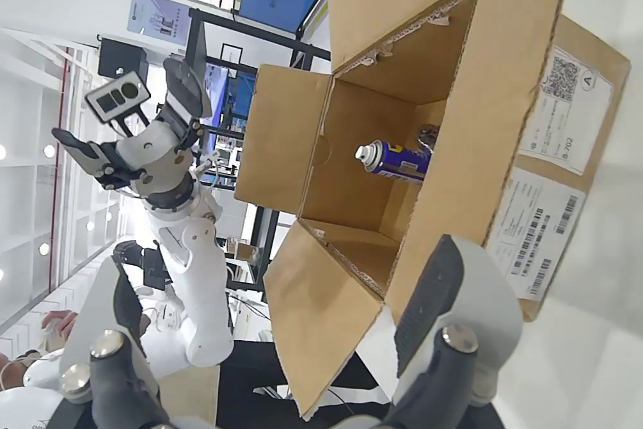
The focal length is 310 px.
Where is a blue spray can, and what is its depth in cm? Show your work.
Location: (394, 160)
Edge pixels: (388, 176), (395, 145)
Size in the image = √((395 - 388)² + (176 - 145)²) = 32 px
Real size ≈ 4.0 cm
Distance = focal length · real size / size in the image = 310 · 4.0 / 32 = 38.8 cm
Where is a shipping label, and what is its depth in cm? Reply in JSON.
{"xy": [553, 189], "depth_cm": 24.2}
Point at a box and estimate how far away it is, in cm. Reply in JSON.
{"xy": [376, 27], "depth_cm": 32.5}
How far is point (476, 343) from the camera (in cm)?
7.1
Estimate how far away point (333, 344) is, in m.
0.270
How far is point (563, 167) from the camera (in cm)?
23.8
